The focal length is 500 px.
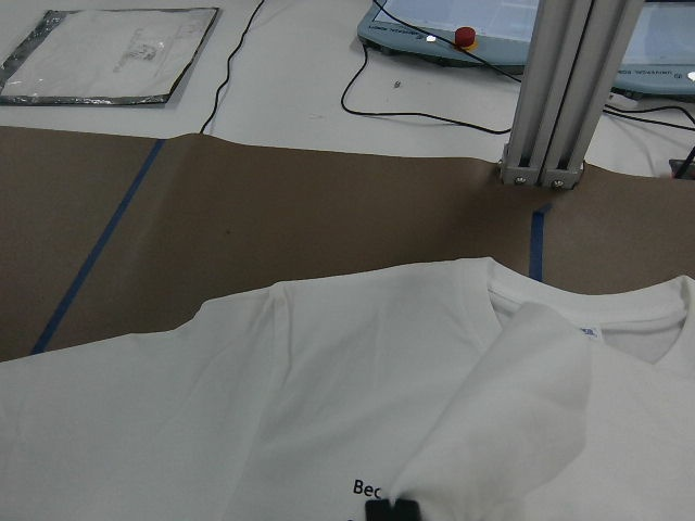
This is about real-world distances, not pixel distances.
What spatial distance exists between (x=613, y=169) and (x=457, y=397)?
0.507 meters

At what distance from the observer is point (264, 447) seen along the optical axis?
1.169ft

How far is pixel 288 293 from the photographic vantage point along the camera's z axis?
430 millimetres

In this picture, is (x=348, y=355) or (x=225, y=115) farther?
(x=225, y=115)

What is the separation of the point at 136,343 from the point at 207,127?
40.6 cm

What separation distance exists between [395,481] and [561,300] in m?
0.286

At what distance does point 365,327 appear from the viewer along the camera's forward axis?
0.404 meters

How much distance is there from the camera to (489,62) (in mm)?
711

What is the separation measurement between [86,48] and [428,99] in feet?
1.996

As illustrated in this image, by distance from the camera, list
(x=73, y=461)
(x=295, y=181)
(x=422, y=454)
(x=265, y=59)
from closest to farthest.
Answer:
1. (x=422, y=454)
2. (x=73, y=461)
3. (x=295, y=181)
4. (x=265, y=59)

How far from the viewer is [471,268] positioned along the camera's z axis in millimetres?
425

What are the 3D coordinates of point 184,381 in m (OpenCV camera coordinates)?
(-0.129, 0.096, 0.394)

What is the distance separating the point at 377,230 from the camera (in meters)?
0.460

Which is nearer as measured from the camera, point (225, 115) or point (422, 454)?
point (422, 454)

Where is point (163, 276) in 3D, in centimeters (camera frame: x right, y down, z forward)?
(-16.8, 1.6, 45.5)

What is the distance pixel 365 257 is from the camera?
444 millimetres

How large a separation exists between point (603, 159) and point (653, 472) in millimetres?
410

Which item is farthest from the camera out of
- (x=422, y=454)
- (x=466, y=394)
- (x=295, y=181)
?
(x=295, y=181)

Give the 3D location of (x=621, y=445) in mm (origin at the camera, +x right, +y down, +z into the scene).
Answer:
(181, 124, 332)

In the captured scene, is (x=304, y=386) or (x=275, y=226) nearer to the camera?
(x=304, y=386)

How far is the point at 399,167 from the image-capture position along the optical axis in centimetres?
50.2

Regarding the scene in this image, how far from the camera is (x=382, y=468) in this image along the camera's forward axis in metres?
0.341

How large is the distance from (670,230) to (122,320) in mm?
476
